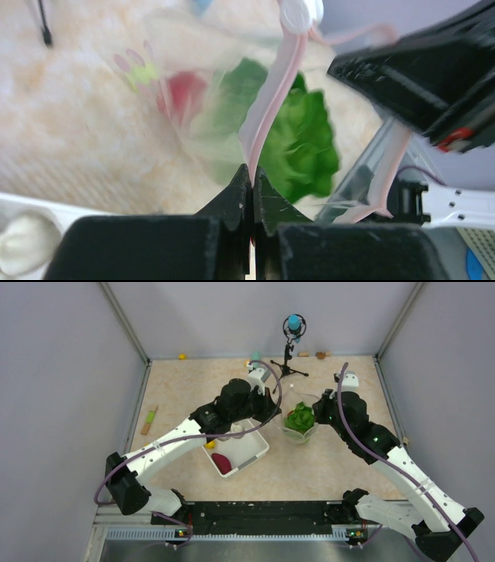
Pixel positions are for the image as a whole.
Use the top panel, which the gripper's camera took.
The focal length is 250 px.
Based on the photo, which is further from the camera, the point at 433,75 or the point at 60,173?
the point at 60,173

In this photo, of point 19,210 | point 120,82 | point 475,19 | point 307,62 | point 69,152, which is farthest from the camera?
point 307,62

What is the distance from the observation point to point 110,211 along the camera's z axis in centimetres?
33.4

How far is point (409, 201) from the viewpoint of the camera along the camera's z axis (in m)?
0.39

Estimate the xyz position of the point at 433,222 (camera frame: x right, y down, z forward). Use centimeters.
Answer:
(26.9, 12.2, 37.0)

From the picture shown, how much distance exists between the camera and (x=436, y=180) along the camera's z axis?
69.3 centimetres

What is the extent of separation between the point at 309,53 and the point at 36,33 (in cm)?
48.9

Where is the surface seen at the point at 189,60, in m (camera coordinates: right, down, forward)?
(-0.108, -0.137, 0.435)

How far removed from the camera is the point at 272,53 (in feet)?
1.72

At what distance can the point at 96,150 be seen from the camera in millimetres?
342

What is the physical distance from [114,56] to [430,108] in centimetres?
40.4

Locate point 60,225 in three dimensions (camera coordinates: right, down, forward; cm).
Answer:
(-23.3, 10.4, 30.3)

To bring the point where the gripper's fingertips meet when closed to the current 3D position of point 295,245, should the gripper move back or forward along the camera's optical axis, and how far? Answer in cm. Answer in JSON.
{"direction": "back", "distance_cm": 11.8}

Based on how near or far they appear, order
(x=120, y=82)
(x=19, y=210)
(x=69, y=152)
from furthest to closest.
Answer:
1. (x=120, y=82)
2. (x=69, y=152)
3. (x=19, y=210)

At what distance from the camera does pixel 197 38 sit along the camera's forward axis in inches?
17.82

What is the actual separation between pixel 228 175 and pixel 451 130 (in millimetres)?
317

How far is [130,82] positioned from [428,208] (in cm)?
49.0

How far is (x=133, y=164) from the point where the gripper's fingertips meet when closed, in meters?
0.27

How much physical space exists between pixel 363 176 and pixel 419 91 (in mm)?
440

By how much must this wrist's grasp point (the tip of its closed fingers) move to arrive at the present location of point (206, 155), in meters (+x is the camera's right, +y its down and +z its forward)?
(-0.072, 0.005, 0.256)

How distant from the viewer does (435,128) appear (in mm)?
162

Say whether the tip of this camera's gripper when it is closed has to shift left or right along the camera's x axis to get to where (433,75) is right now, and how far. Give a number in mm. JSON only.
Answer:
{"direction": "right", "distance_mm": 113}

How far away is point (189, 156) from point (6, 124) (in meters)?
0.23

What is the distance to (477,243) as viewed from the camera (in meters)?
0.66

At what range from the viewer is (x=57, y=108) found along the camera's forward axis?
332 millimetres

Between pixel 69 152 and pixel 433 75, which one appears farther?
pixel 69 152

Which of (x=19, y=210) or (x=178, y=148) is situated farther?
(x=178, y=148)
